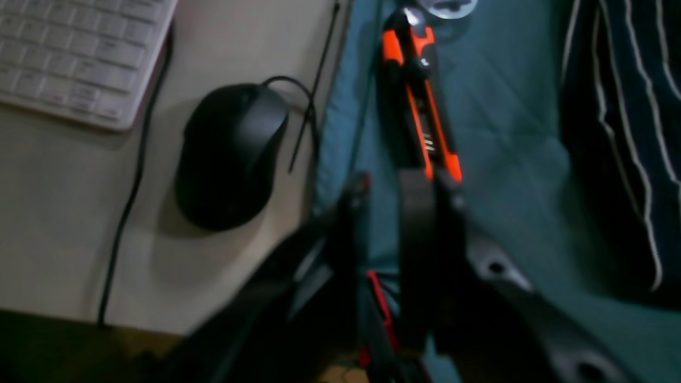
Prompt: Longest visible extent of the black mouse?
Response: 103 mm.

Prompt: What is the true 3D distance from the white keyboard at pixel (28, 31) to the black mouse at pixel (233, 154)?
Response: 196 mm.

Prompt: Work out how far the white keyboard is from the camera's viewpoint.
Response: 309 mm.

